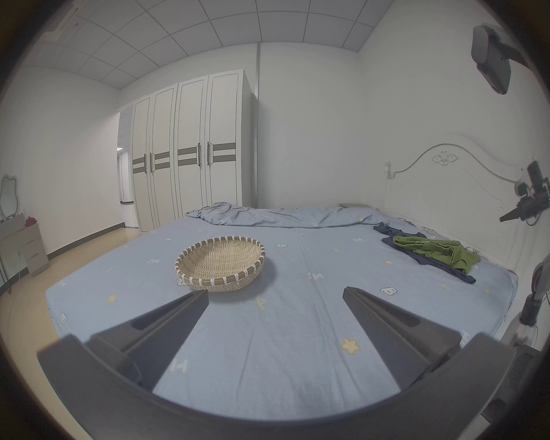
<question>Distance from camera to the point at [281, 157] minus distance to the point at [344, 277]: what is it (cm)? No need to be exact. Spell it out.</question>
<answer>One hundred thirty-eight centimetres.</answer>
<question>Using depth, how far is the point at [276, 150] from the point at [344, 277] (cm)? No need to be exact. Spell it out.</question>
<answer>One hundred seventy-five centimetres.</answer>
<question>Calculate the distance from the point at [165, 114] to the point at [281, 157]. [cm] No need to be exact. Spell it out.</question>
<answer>One hundred fifty-one centimetres.</answer>
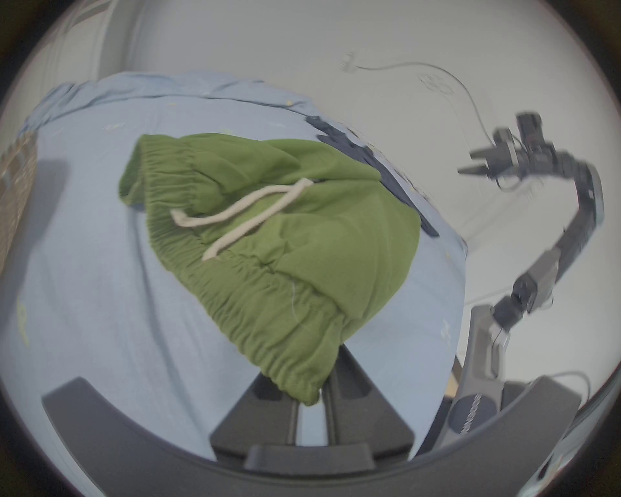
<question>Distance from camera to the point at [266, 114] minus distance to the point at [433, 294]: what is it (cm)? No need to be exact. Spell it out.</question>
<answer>Nineteen centimetres.</answer>
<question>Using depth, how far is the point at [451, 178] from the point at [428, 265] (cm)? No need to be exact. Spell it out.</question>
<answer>Sixty-six centimetres.</answer>
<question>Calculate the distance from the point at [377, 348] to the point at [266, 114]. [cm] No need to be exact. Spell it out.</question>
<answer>Sixty-six centimetres.</answer>
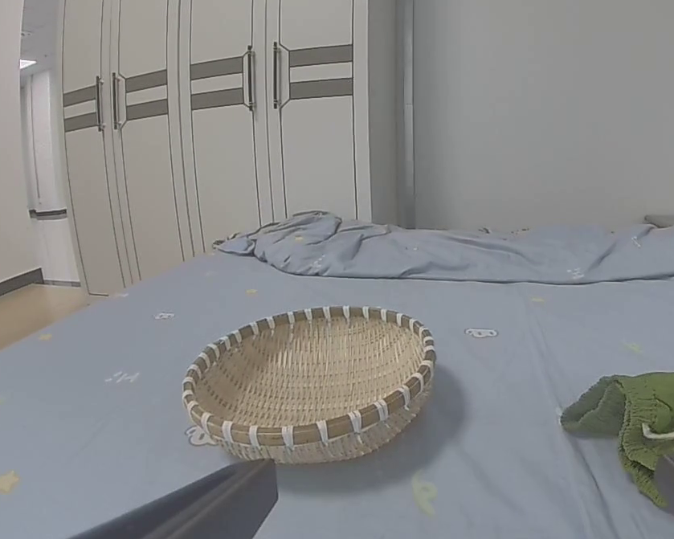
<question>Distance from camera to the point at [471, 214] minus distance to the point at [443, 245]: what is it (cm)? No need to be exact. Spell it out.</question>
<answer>Eighty-six centimetres.</answer>
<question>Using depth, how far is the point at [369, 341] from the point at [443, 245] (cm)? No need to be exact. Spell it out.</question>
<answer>Fifty-two centimetres.</answer>
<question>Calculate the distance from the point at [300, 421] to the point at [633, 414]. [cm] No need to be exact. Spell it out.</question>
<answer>Thirty-five centimetres.</answer>
